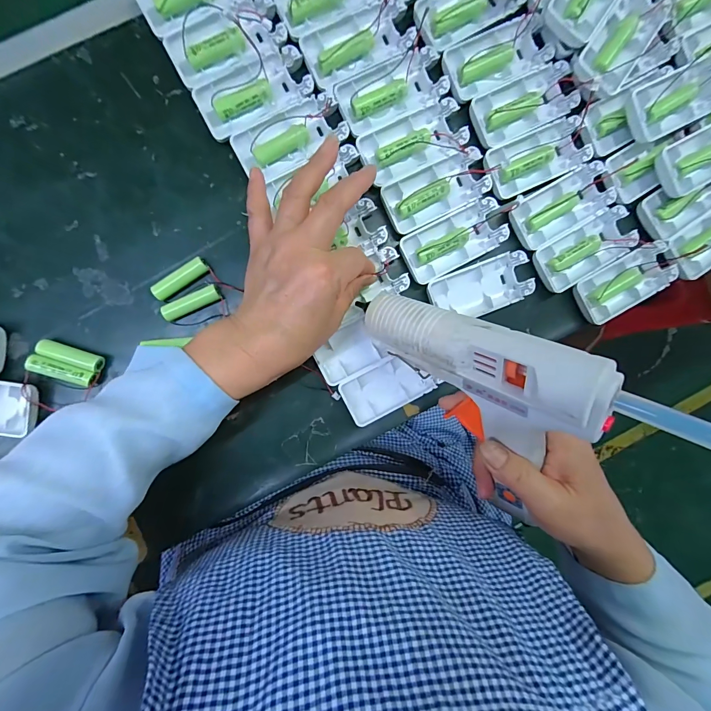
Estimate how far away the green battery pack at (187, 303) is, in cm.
30.7
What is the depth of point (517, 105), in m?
0.312
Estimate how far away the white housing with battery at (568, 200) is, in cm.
32.9
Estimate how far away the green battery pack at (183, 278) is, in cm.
30.6
